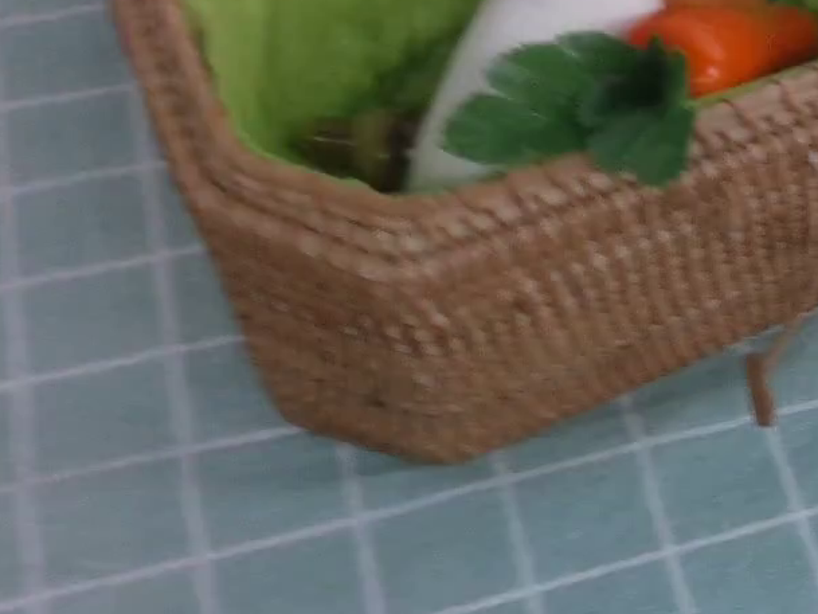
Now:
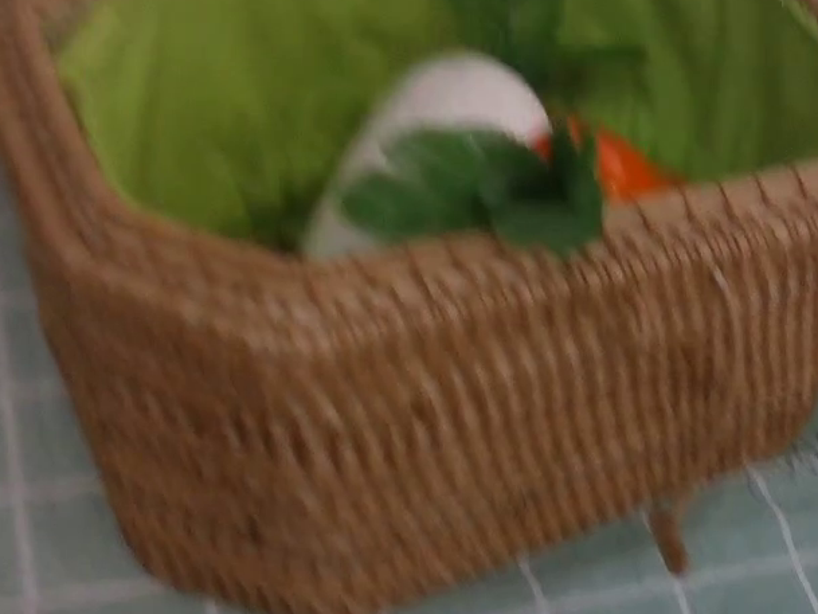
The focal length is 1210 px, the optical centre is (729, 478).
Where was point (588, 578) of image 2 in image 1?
[676, 419]
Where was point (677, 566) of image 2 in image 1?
[761, 404]
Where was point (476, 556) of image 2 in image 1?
[568, 407]
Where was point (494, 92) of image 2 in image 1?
out of view
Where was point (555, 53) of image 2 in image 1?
out of view
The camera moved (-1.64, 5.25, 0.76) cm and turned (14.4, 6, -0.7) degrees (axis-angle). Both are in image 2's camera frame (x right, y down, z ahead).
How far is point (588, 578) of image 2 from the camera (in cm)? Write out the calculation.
In image 1: (676, 419)
Lens distortion: small
Without the rotation = (676, 419) rotated by (-14.4, -6, 0.7) degrees = (544, 726)
Disparity in y = 726 - 578 = 148 px
Pixels from centre = 726 - 478 = 248 px
Depth = (focal length · move down - pixels from centre · move ahead) / disparity = (1210 · 5.25 - 248 · 0.76) / 148 = (6352.5 - 188.48) / 148 = 6164.02 / 148 = 41.6 cm
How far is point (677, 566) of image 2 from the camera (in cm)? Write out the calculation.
In image 1: (761, 404)
Lens distortion: small
Without the rotation = (761, 404) rotated by (-14.4, -6, 0.7) degrees = (632, 711)
Disparity in y = 711 - 566 = 145 px
Pixels from centre = 711 - 478 = 233 px
Depth = (focal length · move down - pixels from centre · move ahead) / disparity = (1210 · 5.25 - 233 · 0.76) / 145 = (6352.5 - 177.08) / 145 = 6175.42 / 145 = 42.6 cm
